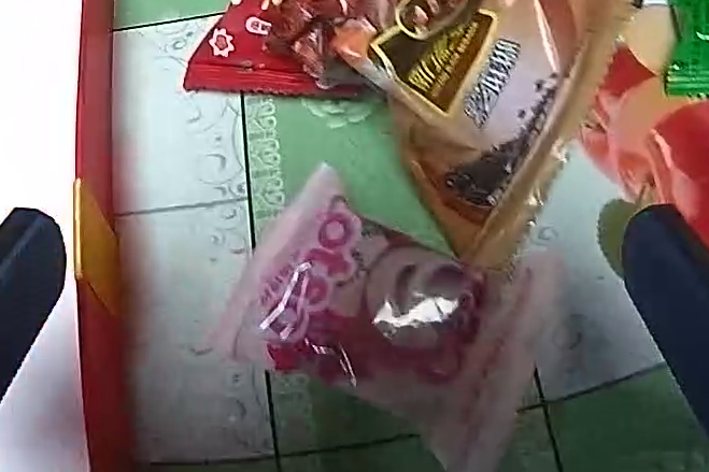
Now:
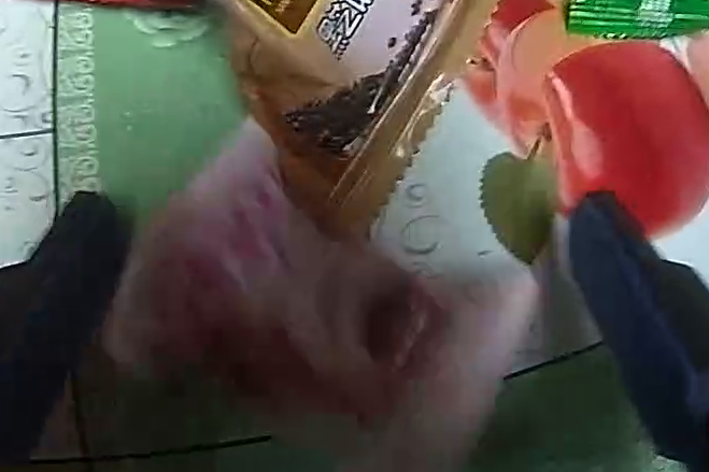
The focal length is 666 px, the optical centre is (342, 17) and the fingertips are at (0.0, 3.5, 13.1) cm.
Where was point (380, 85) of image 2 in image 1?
[514, 148]
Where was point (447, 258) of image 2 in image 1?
[570, 287]
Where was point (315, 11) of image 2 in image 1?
[461, 93]
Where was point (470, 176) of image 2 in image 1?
[589, 219]
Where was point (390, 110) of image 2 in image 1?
[522, 168]
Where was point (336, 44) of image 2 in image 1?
[478, 118]
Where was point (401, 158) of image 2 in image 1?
[533, 206]
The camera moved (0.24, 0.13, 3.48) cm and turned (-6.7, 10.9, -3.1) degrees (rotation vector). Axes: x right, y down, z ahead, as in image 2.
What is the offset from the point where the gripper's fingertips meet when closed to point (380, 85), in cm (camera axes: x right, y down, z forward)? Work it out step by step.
Same point in image 1: (514, 148)
Lens distortion: too large to triangulate
Depth ≈ 12.3 cm
Right of the camera = (x - centre x) × depth / focal length = (380 - 342) × 12.3 / 666 = 0.7 cm
Down from the camera = (y - centre y) × depth / focal length = (85 - 17) × 12.3 / 666 = 1.3 cm
From the fingertips = (right, down, depth) - fingertips = (0.7, 1.3, 12.3) - (0.0, 3.5, 13.1) = (0.7, -2.2, -0.8) cm
Between the fingers? no
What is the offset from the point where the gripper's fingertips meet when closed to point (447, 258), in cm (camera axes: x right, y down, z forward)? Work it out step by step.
Same point in image 1: (570, 287)
Lens distortion: too large to triangulate
Depth ≈ 12.5 cm
Right of the camera ≈ 2.1 cm
Down from the camera ≈ 4.8 cm
From the fingertips = (right, down, depth) - fingertips = (2.1, 4.8, 12.5) - (0.0, 3.5, 13.1) = (2.1, 1.3, -0.6) cm
Between the fingers? maybe
